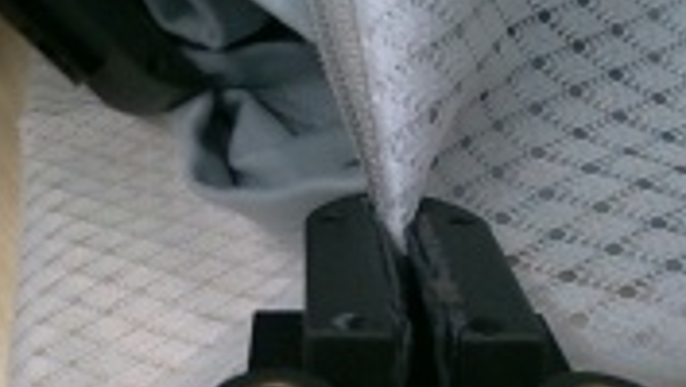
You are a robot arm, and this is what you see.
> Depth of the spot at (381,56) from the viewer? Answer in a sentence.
The distance between the lens and the spot at (381,56) is 104 mm.
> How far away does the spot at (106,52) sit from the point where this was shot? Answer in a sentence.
Seen from the camera, the spot at (106,52) lies at a depth of 162 mm.
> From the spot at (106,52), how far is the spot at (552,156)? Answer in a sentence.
The direct distance between the spot at (106,52) and the spot at (552,156) works out to 86 mm.
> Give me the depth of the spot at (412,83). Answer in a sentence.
The scene depth at the spot at (412,83) is 107 mm.
